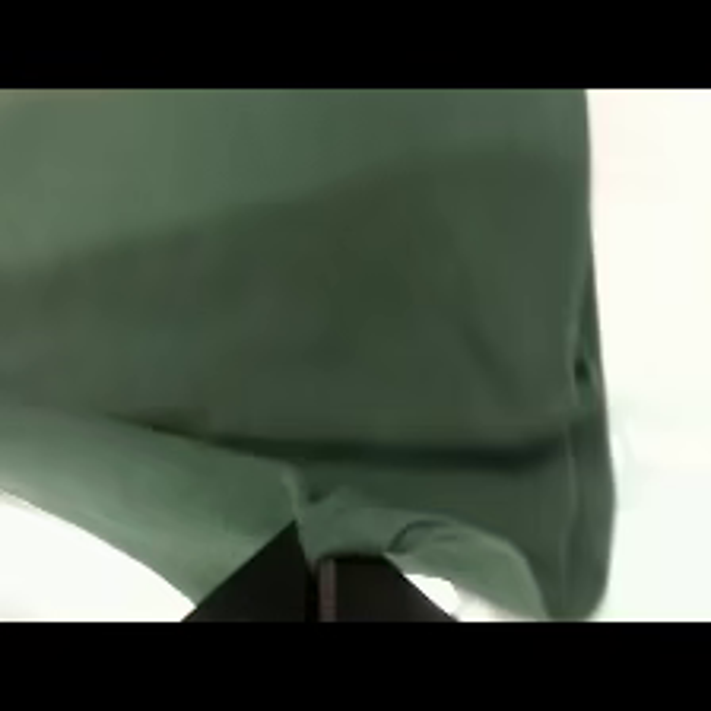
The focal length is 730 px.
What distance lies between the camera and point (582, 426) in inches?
8.63

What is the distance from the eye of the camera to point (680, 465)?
8.12 inches

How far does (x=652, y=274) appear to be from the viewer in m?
0.193

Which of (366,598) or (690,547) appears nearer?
(366,598)

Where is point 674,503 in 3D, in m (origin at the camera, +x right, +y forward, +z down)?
(0.106, 0.211, 0.031)

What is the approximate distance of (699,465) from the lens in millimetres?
203

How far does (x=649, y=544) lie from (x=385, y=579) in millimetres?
112

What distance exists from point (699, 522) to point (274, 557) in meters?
0.128

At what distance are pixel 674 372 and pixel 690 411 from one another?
12 mm

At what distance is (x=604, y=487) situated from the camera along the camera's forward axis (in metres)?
0.222

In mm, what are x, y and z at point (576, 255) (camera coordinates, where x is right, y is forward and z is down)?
(74, 202, -39)

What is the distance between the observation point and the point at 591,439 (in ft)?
0.718

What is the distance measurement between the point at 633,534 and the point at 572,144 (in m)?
0.116

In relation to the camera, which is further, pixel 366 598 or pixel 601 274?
pixel 601 274

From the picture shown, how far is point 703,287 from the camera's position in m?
0.188

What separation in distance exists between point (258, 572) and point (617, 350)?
12.2 centimetres

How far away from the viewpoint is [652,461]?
210 mm

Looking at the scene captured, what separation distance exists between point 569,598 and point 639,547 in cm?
3.0

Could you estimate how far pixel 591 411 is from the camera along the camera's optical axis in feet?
0.708

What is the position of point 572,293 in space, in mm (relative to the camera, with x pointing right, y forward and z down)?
(75, 206, -29)

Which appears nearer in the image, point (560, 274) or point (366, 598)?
point (366, 598)
